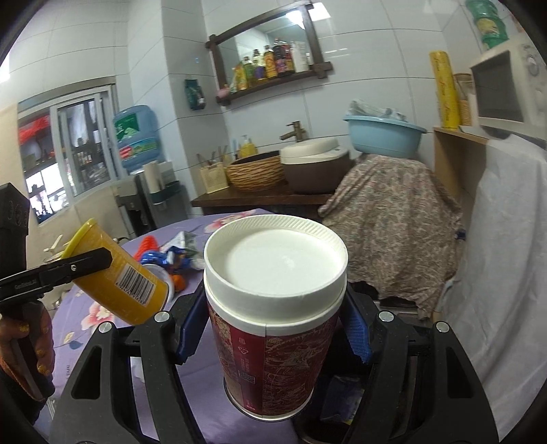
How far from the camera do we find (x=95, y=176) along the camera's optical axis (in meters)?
1.035

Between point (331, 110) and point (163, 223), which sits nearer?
point (331, 110)

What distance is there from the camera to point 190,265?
426 mm

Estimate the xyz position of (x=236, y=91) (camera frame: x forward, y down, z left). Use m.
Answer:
(1.089, -0.788, 0.227)

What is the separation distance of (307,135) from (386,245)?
75.0cm

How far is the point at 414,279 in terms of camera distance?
2.258ft

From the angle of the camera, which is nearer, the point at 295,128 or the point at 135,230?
the point at 295,128

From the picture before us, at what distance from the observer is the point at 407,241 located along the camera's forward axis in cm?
63.5

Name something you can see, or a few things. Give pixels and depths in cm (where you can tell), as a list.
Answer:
- dark bin [342,399]
- white lid [277,273]: 8.3 cm

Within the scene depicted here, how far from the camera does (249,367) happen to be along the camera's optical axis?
0.083 metres

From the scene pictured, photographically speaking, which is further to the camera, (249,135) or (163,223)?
(249,135)

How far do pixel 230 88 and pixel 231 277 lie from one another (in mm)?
1345

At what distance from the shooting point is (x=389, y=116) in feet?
2.141

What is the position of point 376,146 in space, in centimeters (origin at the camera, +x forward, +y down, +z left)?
(65.4, -26.6, -36.6)

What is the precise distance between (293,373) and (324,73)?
3.920ft

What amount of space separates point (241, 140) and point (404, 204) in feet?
3.385

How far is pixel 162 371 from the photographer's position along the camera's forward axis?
47 mm

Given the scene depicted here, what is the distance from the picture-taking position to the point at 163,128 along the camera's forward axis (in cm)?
106.4
